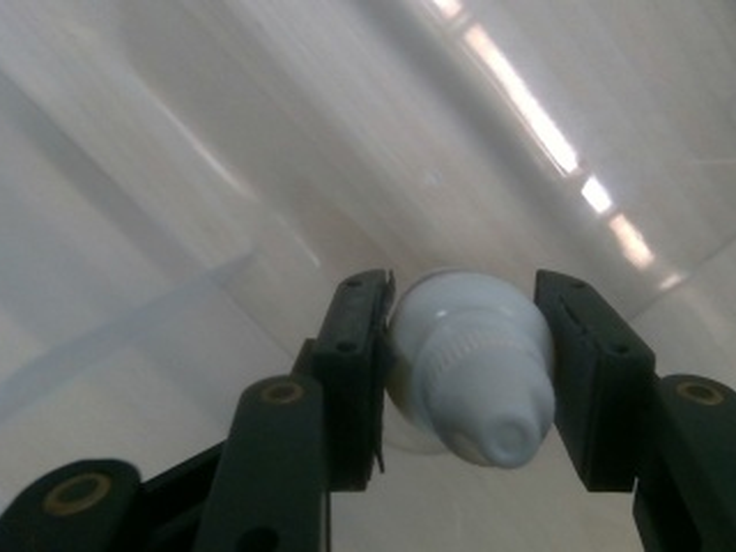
Estimate the small white bottle's real width, not how big it looks in the image. Give it in mm. No need to be exact. 26mm
How far into the scene is the small white bottle, counting from the camera? Give it in mm. No need to be exact. 72mm
